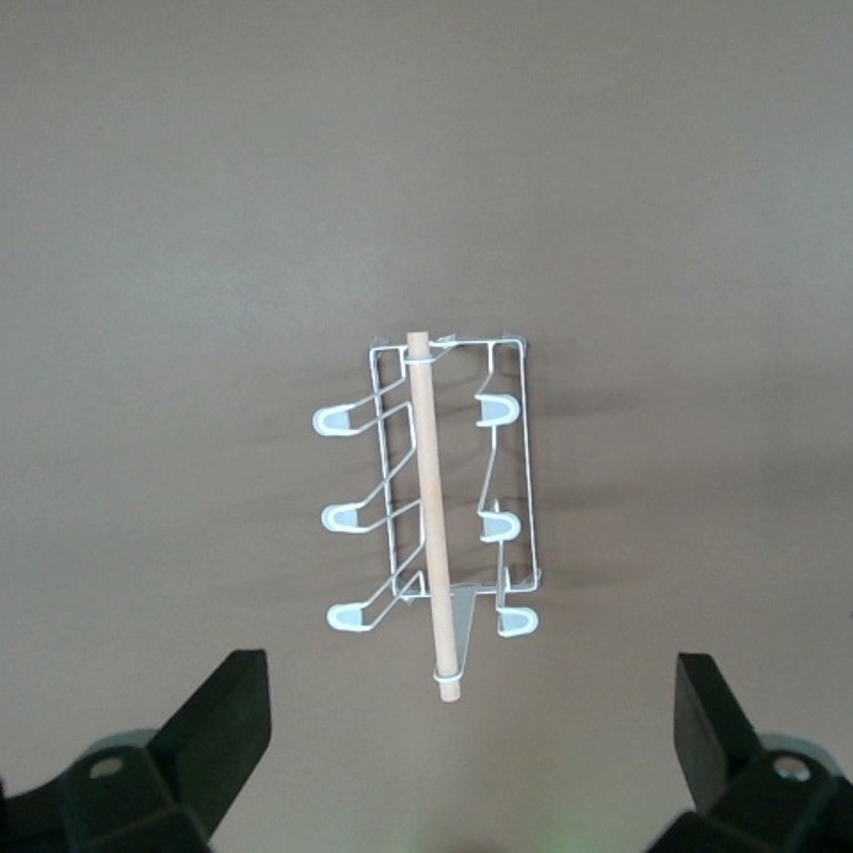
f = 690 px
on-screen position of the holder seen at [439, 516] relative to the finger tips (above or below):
above
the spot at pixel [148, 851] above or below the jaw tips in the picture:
below
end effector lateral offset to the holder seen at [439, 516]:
left by 3.9 cm
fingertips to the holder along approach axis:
28.3 cm
